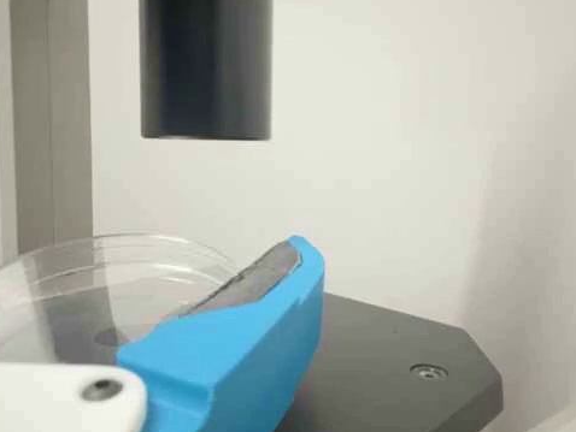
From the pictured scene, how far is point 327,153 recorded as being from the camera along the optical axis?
0.499 metres

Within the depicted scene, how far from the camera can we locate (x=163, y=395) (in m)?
0.073

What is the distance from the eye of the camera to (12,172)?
25.7 cm

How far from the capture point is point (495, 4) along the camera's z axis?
0.396 metres

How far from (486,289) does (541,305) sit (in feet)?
0.144

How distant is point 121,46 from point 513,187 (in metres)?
0.452

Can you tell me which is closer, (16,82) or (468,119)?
(16,82)

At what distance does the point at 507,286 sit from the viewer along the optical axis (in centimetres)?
45.1

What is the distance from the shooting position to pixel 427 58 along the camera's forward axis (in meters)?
0.431

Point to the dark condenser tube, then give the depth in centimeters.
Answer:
(207,23), 13.9 centimeters

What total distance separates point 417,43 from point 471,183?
0.410 ft

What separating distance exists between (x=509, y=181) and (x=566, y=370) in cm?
16.8

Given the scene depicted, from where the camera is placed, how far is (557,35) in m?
0.381

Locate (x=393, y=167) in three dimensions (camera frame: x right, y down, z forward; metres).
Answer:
(0.095, -0.043, 0.470)

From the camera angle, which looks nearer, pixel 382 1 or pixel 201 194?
pixel 382 1

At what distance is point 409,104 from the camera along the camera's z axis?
17.63 inches

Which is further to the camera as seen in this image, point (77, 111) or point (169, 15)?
point (77, 111)

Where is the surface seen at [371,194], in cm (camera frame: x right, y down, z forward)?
(7.8, -2.0, 48.7)
